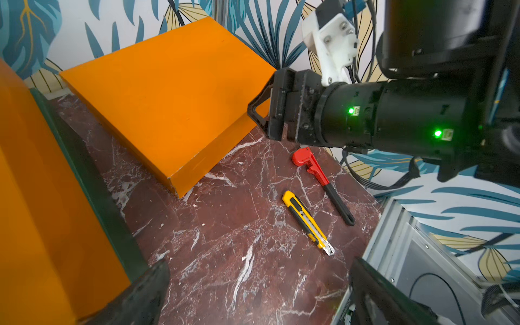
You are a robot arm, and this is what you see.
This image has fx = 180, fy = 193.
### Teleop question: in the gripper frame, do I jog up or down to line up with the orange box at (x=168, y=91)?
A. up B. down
A.

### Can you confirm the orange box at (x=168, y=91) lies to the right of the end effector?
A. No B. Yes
A.

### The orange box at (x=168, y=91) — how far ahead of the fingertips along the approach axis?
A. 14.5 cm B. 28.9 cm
B.

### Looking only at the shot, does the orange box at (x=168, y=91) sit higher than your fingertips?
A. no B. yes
B.

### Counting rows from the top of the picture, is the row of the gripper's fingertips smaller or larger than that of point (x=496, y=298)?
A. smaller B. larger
A.

